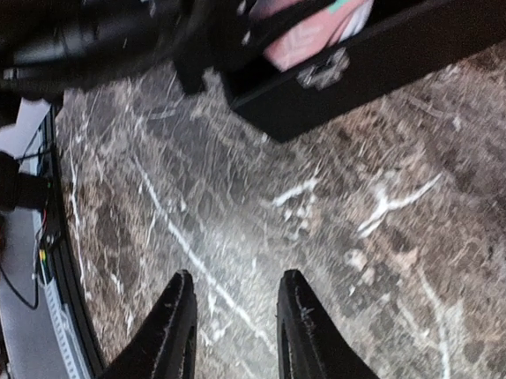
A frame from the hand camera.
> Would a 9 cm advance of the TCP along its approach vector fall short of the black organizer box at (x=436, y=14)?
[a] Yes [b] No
a
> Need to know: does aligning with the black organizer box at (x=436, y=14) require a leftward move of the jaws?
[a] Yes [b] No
b
